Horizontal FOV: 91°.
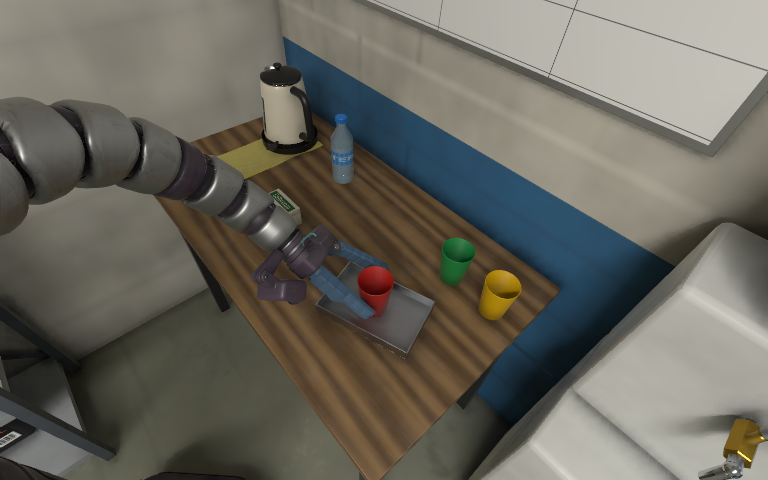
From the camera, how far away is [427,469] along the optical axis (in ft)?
4.382

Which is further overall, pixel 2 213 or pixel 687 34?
pixel 687 34

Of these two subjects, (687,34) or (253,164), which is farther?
(253,164)

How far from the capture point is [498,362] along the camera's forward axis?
50.99 inches

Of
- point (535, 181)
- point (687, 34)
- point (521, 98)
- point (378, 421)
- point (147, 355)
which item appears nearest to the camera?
point (687, 34)

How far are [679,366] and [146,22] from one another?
1418mm

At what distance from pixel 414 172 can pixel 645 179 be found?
1.997ft

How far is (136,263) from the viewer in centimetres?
145.5

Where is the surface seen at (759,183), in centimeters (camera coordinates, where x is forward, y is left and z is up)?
(55.3, -55.0, 8.3)

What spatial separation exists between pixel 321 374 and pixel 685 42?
2.601 feet

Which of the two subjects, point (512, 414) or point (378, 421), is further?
point (512, 414)

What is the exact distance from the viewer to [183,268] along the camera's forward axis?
5.330ft

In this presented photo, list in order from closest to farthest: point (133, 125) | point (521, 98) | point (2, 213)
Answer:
point (2, 213)
point (133, 125)
point (521, 98)

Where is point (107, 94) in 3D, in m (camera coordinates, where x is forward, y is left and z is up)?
(1.075, 0.787, 0.414)

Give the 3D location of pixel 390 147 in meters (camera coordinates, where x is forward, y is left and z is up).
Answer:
(1.169, -0.020, 0.286)

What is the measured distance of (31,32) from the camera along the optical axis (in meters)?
0.900

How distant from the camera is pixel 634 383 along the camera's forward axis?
2.000ft

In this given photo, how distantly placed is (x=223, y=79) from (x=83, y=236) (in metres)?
0.702

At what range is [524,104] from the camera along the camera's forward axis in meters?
0.769

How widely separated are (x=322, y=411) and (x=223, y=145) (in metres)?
0.904

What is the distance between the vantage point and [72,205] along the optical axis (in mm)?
1181

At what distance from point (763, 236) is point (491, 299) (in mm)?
431

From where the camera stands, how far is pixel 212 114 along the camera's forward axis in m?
1.317
